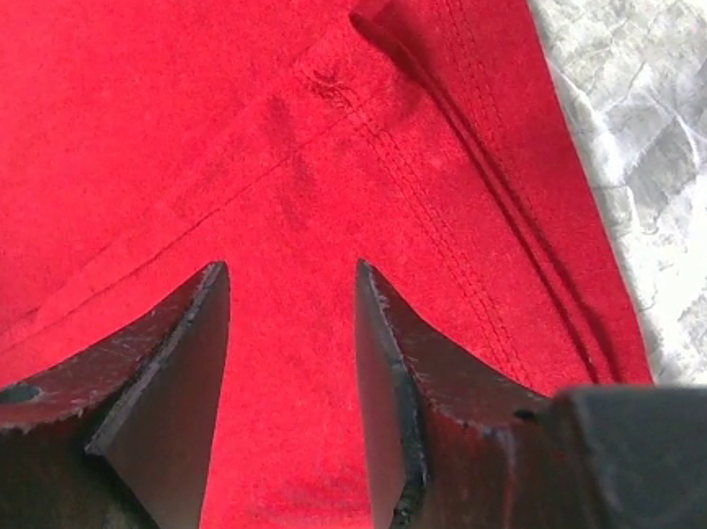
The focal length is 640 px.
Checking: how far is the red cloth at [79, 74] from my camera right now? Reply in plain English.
The depth is 0.259 m.
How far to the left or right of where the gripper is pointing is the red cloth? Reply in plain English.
0.090 m to the left.
